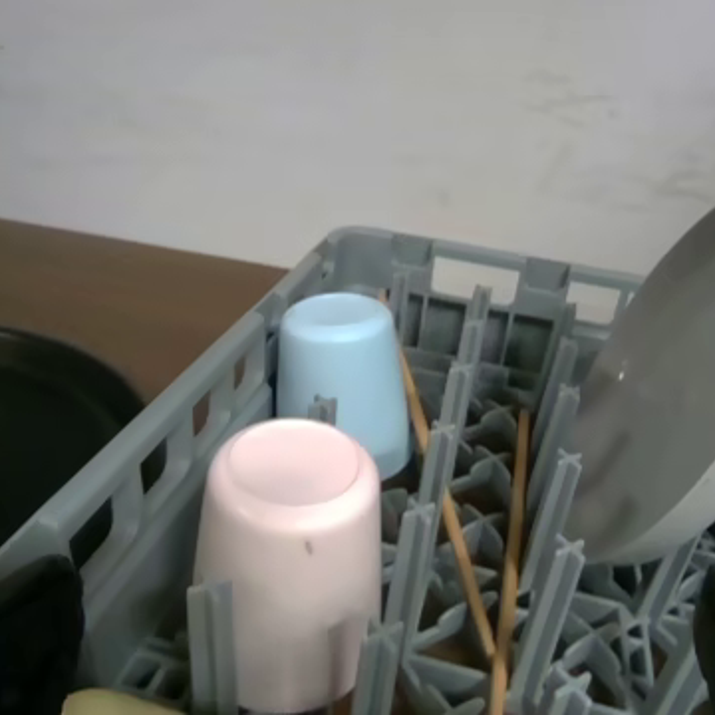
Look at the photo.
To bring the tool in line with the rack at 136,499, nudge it left.
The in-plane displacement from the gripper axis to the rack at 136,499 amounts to 9 centimeters left and 8 centimeters down.
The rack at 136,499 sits 24 centimeters from the camera.
